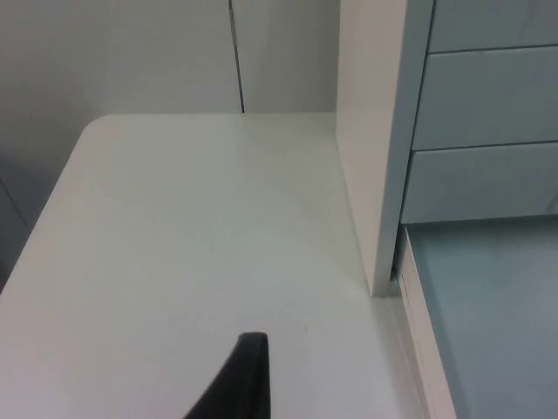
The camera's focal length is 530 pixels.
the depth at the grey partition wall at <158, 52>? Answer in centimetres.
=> 67.7 cm.
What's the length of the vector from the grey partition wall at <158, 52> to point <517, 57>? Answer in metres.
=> 0.468 m.
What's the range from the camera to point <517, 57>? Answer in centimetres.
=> 33.7 cm.
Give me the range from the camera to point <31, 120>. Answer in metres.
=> 0.756 m.
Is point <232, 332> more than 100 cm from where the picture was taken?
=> No.
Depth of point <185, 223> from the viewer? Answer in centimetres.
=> 59.2 cm.
